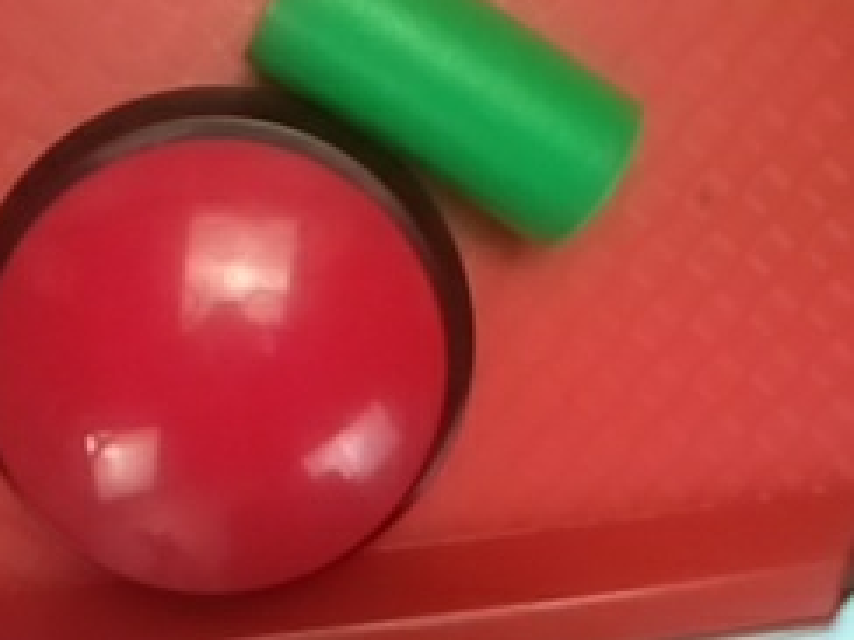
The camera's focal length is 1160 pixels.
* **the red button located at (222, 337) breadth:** 2.8 inches
